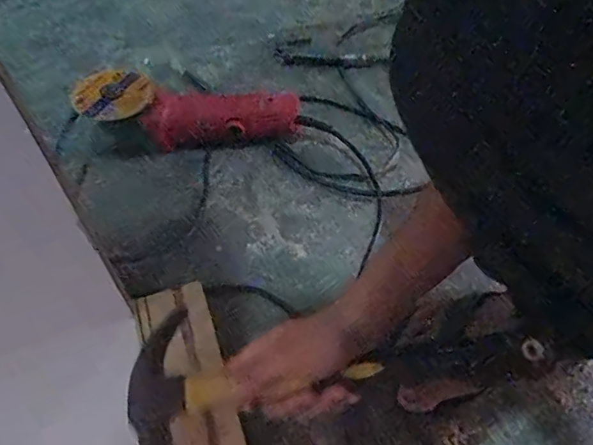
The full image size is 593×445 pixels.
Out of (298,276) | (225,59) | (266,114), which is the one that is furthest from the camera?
(225,59)

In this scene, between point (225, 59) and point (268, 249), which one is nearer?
point (268, 249)

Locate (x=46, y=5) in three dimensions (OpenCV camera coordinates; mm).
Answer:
(-398, -345, 786)

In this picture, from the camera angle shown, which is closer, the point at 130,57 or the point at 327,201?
the point at 327,201

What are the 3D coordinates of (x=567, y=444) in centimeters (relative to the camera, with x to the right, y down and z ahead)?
(25.8, 21.1, 46.9)

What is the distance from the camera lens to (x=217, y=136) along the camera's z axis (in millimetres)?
672

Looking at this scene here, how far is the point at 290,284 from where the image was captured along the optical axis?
0.57 meters

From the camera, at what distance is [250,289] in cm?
55.9

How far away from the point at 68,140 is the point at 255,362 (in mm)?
405

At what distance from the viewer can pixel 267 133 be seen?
2.314 feet

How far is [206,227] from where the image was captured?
0.61 m

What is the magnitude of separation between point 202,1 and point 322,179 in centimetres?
51.3

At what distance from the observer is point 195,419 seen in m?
0.40

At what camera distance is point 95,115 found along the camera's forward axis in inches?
24.04

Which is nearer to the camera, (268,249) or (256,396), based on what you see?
(256,396)

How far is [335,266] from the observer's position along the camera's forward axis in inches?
22.79

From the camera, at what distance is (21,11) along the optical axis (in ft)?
2.35

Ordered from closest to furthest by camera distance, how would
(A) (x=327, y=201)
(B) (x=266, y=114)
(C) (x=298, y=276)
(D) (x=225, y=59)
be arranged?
(C) (x=298, y=276), (A) (x=327, y=201), (B) (x=266, y=114), (D) (x=225, y=59)

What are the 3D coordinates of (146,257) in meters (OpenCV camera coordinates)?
(-0.178, 0.042, 0.582)

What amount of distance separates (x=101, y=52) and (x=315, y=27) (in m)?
0.40

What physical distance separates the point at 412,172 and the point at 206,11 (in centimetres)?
57.6

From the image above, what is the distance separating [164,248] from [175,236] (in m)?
0.02

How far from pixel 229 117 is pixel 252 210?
0.14 metres
